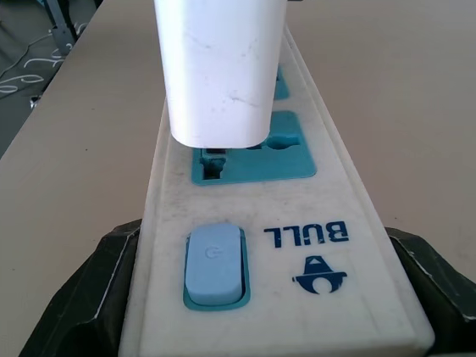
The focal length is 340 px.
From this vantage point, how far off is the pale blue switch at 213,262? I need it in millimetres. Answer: 68 mm.
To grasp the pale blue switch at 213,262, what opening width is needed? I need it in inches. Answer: 0.4 in.
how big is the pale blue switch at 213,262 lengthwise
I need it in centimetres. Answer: 1.7 cm.
